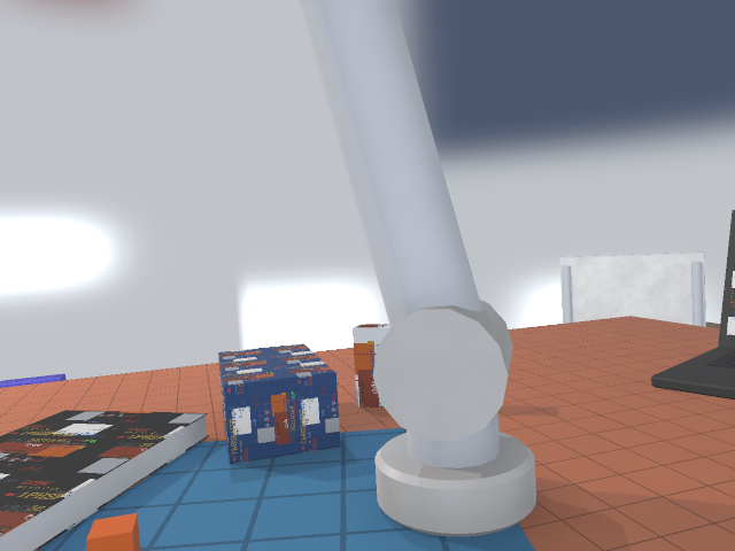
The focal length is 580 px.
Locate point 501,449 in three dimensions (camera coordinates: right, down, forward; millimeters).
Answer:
(91, 118, 391)

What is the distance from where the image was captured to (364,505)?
1.298ft

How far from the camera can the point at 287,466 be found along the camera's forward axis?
1.552 ft

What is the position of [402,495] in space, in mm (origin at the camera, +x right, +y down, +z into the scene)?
(22, 137, 357)

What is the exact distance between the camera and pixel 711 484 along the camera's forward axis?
397 millimetres

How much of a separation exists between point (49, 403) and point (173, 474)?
352 millimetres

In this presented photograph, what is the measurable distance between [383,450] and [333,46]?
0.892 feet

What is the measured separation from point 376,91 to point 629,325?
858mm

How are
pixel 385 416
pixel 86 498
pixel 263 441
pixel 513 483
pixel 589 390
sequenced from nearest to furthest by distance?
pixel 513 483, pixel 86 498, pixel 263 441, pixel 385 416, pixel 589 390

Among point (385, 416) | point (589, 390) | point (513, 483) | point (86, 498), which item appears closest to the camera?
point (513, 483)

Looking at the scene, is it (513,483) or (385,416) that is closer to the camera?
(513,483)

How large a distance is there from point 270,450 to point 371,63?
1.063ft

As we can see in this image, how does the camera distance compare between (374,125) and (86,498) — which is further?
(86,498)

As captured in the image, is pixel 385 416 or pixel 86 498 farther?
pixel 385 416

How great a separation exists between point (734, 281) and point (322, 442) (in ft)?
2.04

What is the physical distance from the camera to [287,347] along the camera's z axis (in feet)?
2.11

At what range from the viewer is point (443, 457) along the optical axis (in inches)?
14.37

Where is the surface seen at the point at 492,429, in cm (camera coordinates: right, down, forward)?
(8.1, 10.0, 37.2)

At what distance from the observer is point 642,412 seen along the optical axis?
558 millimetres

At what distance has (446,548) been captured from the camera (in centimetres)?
33.6

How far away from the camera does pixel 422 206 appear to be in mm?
361

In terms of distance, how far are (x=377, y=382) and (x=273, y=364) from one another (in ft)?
0.72

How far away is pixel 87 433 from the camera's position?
1.702ft
